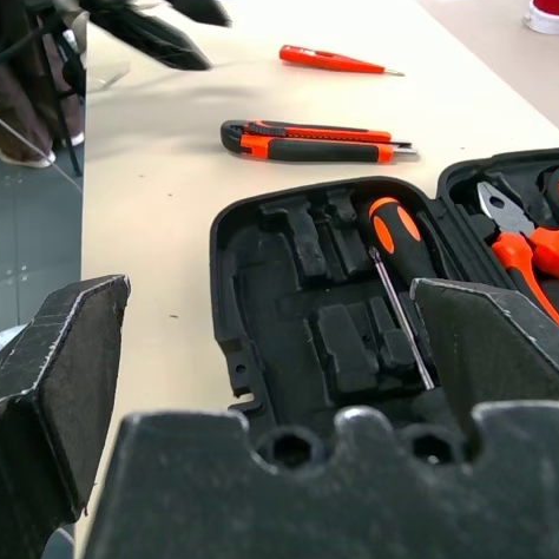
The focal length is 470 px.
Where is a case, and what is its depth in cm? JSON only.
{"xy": [313, 343], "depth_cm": 25.5}
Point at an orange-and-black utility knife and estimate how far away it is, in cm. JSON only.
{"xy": [258, 138], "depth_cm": 36.6}
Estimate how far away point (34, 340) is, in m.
0.066
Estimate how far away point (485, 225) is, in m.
0.279
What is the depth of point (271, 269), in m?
0.289
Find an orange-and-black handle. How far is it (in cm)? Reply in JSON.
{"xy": [400, 241], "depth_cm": 27.5}
